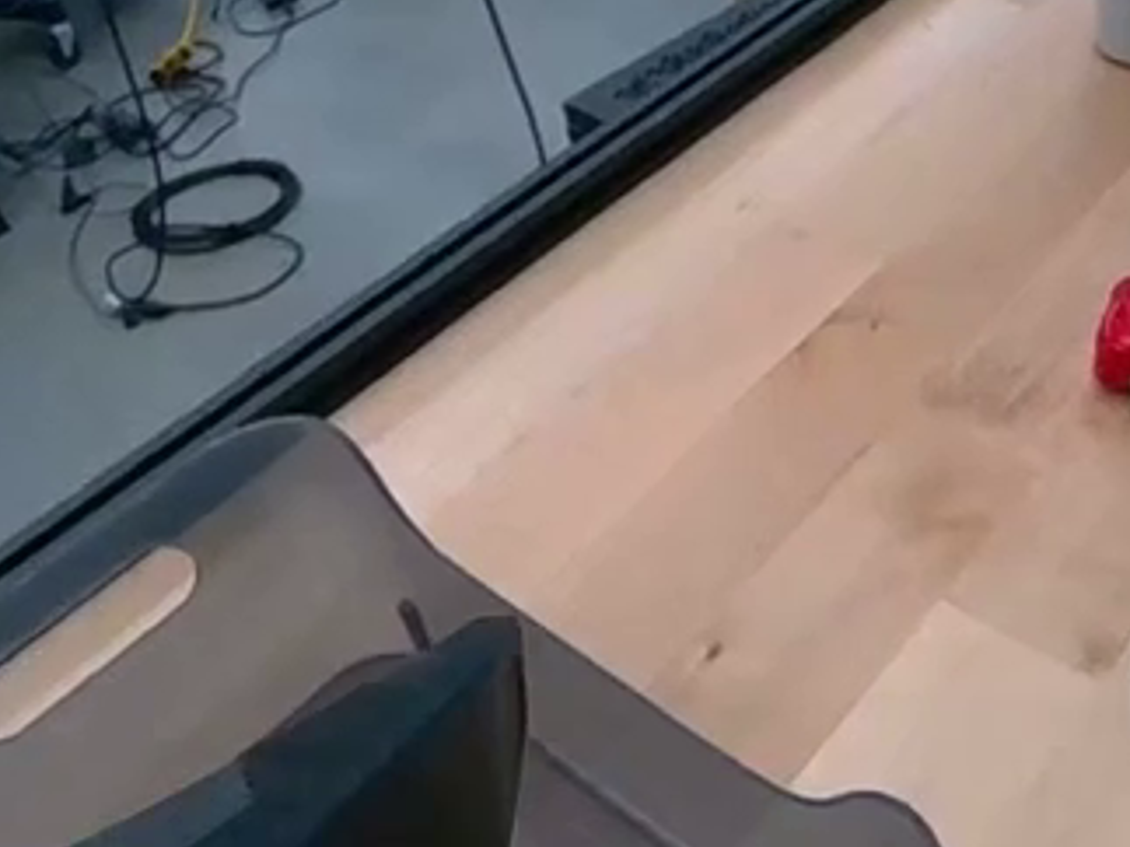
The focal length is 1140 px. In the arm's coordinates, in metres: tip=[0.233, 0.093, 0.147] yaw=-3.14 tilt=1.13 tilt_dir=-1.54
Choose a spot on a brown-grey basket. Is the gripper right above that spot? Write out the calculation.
Brown-grey basket: pixel (253, 621)
Spot straight below the gripper: below the picture
Offset right in the picture ≈ -0.143 m
Offset up in the picture ≈ 0.119 m
Picture right, in the arm's axes = (cos(yaw), sin(yaw)) = (cos(-3.14), sin(-3.14)) = (-1.000, -0.002)
Picture up, in the arm's axes = (-sin(yaw), cos(yaw)) = (0.002, -1.000)
Move = offset right * picture right + offset up * picture up = -0.143 * (-1.000, -0.002) + 0.119 * (0.002, -1.000) = (0.143, -0.119) m
Target = tip + move = (0.233, 0.093) + (0.143, -0.119) = (0.376, -0.026) m
Length of the move = sqrt(0.143^2 + (-0.119)^2) = 0.186 m
Lined up (within 0.02 m)? 0.186 >= 0.02, so no
